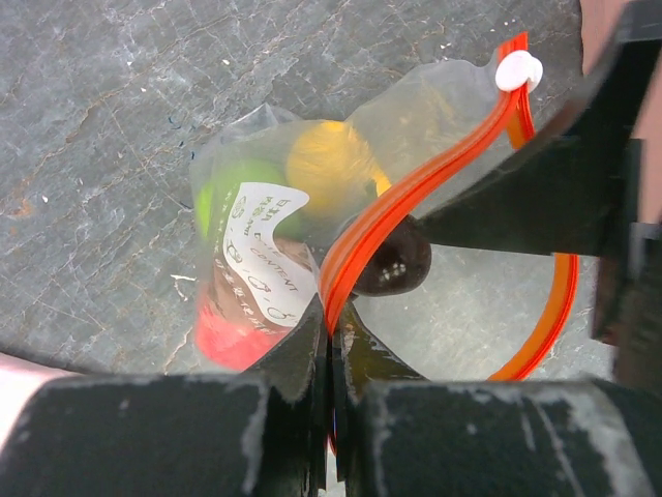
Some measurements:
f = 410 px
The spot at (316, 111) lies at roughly 13.6 in from the camera.
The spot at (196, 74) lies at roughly 13.2 in from the camera.
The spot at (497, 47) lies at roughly 13.8 in from the camera.
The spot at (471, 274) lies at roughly 14.3 in from the camera.
